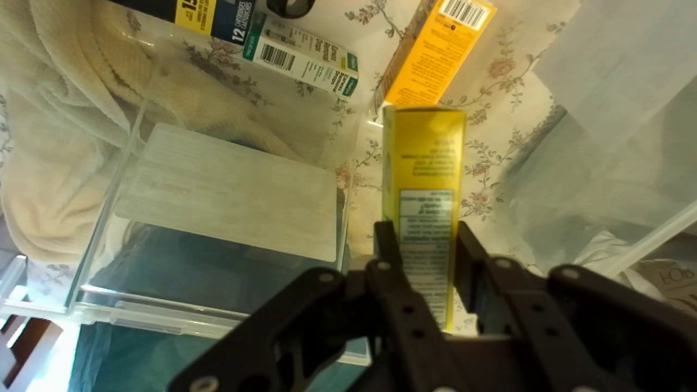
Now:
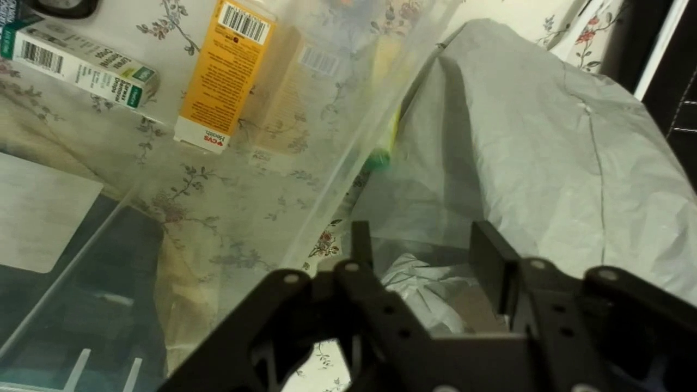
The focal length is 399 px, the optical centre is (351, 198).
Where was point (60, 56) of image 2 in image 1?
[292, 56]
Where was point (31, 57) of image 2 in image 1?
[268, 58]
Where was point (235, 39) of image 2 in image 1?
[452, 27]
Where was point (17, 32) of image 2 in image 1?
[260, 37]
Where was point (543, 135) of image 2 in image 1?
out of view
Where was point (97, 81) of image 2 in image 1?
[319, 75]
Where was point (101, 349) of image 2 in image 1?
hidden
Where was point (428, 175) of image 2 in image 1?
[640, 158]
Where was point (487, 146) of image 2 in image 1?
out of view
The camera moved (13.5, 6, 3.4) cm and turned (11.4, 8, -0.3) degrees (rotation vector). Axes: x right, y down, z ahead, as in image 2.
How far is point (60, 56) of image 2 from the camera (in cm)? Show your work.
In image 1: (292, 56)
Lens distortion: small
With the camera's turn undone = (292, 56) rotated by (-11.4, -8, 0.3) degrees = (238, 137)
Disparity in x = 238 - 60 = 178 px
Pixels from centre = 238 - 351 = -113 px
Depth = (focal length · move right - pixels from centre · move ahead) / disparity = (399 · 13.5 - (-113) · 3.4) / 178 = (5386.5 - (-384.2)) / 178 = 5770.7 / 178 = 32.4 cm
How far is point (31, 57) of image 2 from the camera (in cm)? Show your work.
In image 1: (268, 58)
Lens distortion: small
With the camera's turn undone = (268, 58) rotated by (-11.4, -8, 0.3) degrees = (214, 138)
Disparity in x = 214 - 31 = 183 px
Pixels from centre = 214 - 351 = -137 px
Depth = (focal length · move right - pixels from centre · move ahead) / disparity = (399 · 13.5 - (-137) · 3.4) / 183 = (5386.5 - (-465.8)) / 183 = 5852.3 / 183 = 32.0 cm
